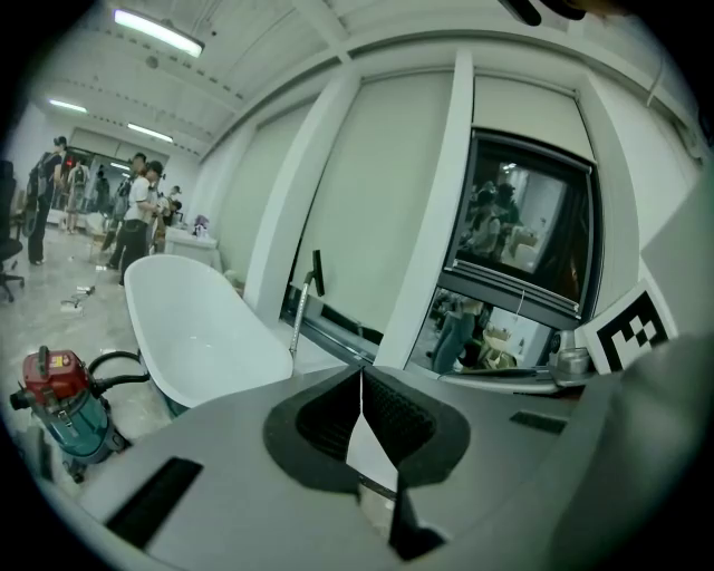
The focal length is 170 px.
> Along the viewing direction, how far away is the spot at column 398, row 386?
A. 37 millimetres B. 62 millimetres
B
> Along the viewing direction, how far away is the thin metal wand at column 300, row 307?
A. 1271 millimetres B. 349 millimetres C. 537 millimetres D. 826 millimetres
D
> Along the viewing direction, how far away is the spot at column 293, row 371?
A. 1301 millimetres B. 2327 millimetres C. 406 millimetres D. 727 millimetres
D
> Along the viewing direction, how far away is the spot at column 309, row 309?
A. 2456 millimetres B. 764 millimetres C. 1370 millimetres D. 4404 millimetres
C
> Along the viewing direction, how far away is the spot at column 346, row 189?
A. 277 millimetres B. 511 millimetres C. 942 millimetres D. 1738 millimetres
C
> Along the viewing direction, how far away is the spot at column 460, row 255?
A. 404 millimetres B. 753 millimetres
B
